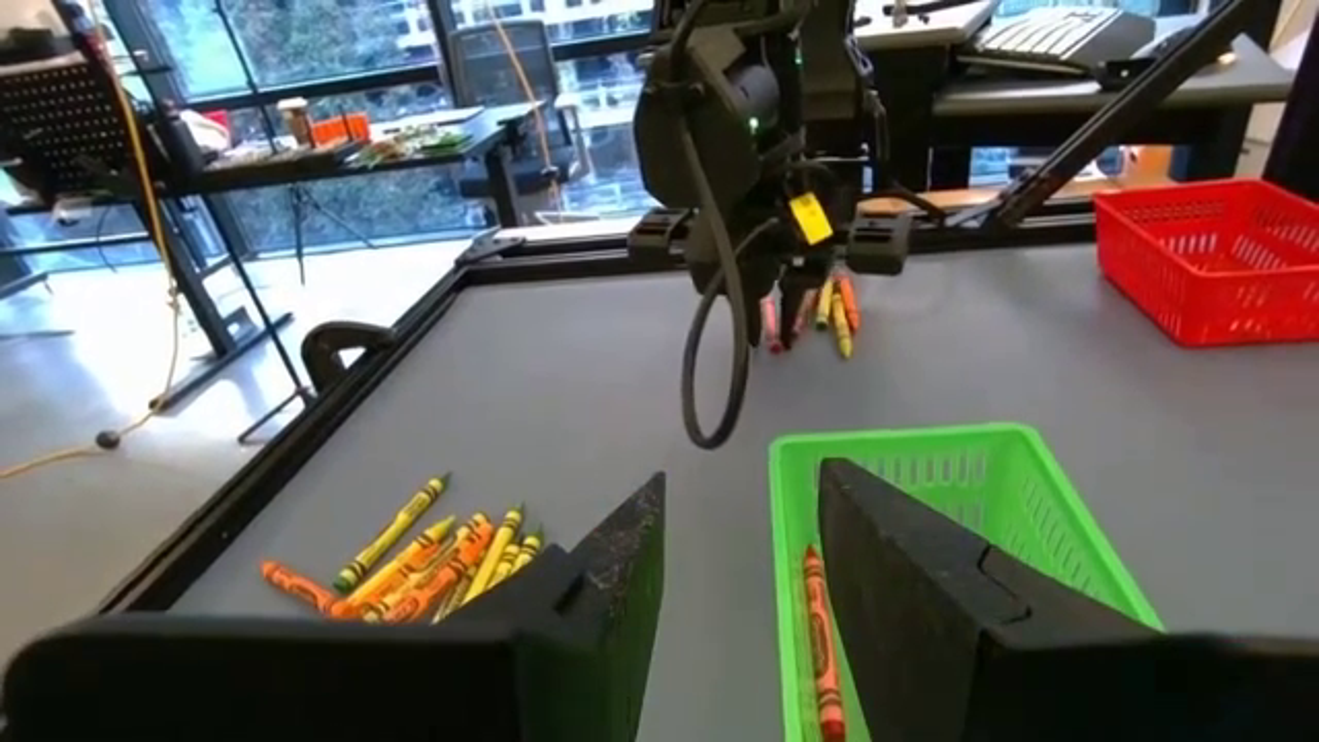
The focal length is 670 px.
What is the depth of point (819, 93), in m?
0.525
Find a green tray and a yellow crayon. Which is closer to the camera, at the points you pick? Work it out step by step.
Green tray: pixel (982, 473), depth ≈ 28.9 cm
Yellow crayon: pixel (351, 576), depth ≈ 33.3 cm
Comparison: 28.9 < 33.3
Answer: green tray
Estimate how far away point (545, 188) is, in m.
2.554
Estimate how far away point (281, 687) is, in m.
0.036
